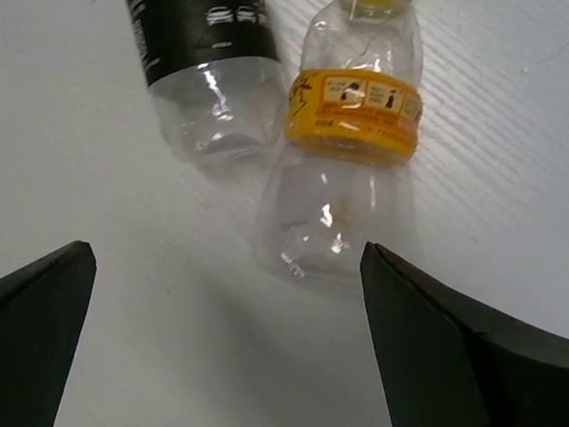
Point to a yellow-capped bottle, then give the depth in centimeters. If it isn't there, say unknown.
[350, 128], 19.1cm

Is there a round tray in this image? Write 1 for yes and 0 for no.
0

